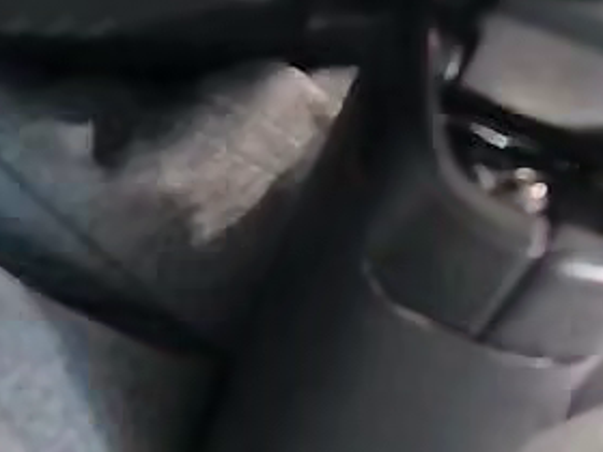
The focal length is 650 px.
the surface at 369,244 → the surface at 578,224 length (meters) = 0.018
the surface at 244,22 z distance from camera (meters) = 0.063
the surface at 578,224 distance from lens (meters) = 0.060
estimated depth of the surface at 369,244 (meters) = 0.061
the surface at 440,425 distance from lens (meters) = 0.065
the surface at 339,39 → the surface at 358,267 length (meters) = 0.023
